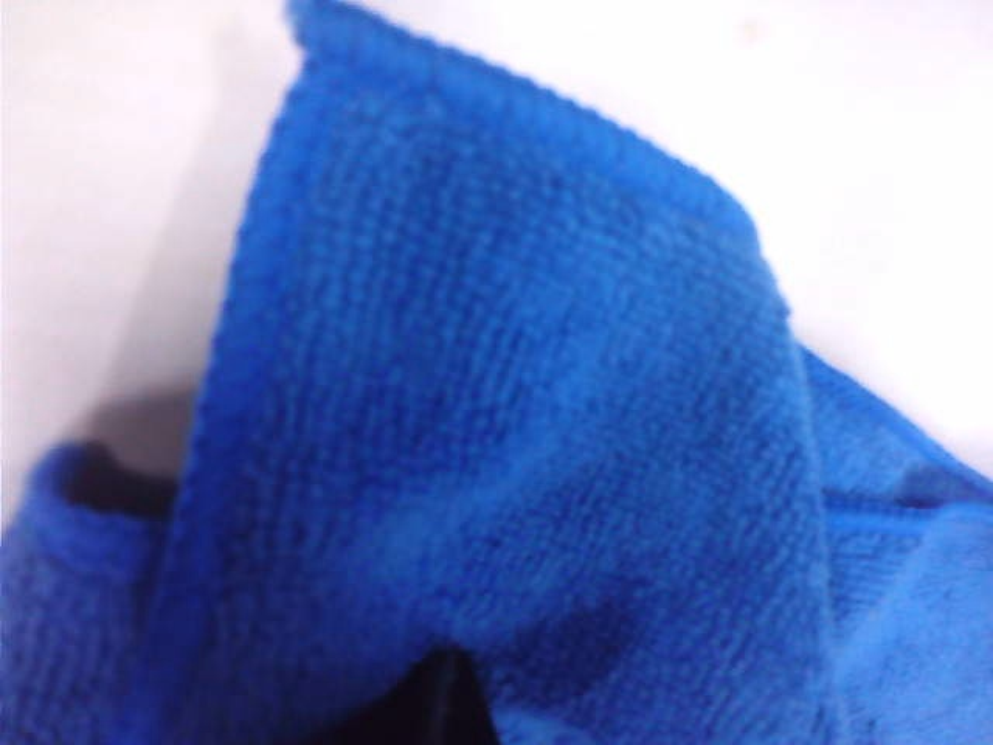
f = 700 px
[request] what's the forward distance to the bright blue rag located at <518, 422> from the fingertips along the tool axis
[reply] 1.0 centimeters.
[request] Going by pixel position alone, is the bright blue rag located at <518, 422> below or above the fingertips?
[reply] Above.
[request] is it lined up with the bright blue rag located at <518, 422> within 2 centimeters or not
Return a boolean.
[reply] False
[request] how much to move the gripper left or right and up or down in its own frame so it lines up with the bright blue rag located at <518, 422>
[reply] 1.0 centimeters right; 3.1 centimeters up.
